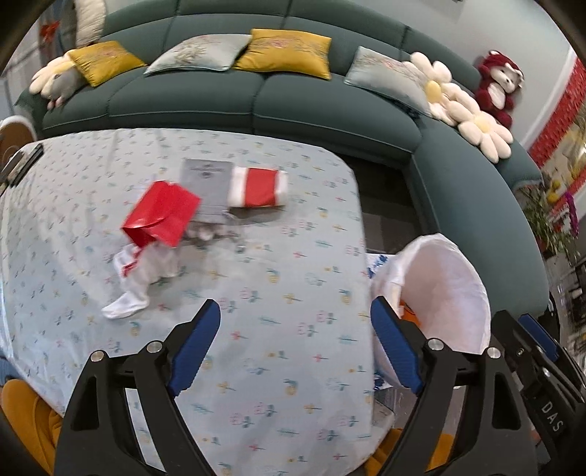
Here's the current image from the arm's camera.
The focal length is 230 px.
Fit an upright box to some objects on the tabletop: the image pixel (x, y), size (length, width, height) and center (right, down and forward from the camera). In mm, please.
red and white package: [250, 187], [81, 66, 40], [-52, -68, 326] mm

